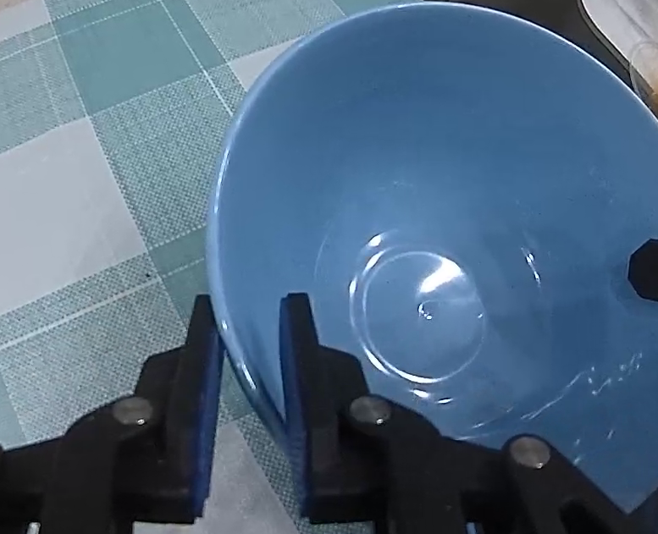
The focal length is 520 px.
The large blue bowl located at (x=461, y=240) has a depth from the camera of 20.9 cm.
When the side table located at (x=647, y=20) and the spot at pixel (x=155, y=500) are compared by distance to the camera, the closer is the spot at pixel (x=155, y=500).
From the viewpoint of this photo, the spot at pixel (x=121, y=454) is 7.4 cm away.
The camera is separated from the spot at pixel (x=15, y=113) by 21.0 cm.
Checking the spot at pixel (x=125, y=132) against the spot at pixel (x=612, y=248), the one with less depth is the spot at pixel (x=612, y=248).
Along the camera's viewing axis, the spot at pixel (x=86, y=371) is 18.1 cm out.
